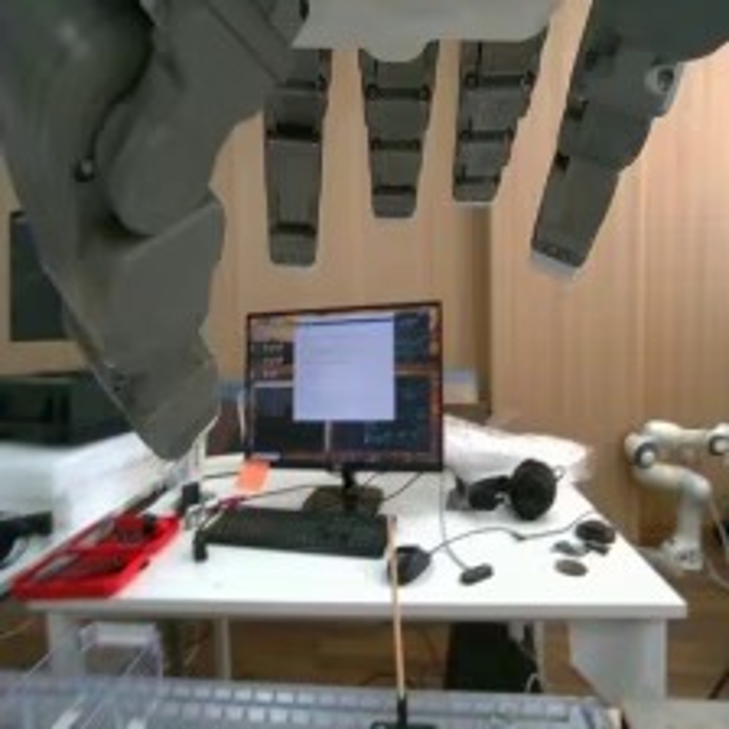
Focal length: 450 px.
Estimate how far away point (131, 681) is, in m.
0.462
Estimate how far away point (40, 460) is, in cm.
112.5
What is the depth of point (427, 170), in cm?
276.8
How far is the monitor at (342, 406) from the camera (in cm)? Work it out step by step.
Physical span ≈ 51.9 cm
Endpoints: (248, 406), (440, 406)
Apparent span = 440 - 248 = 192 px
Distance from the camera = focal length * physical span / apparent span = 450 * 51.9 / 192 = 121.6 cm
